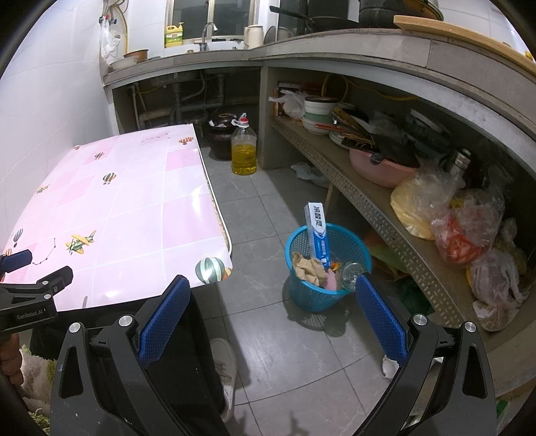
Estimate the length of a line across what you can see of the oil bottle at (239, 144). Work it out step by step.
Physical span ~ 14.6 cm
Endpoints: (231, 144), (256, 144)
Span in pixels = 256 - 231 = 25 px
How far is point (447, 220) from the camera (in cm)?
30.9
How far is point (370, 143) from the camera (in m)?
0.48
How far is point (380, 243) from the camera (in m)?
0.65
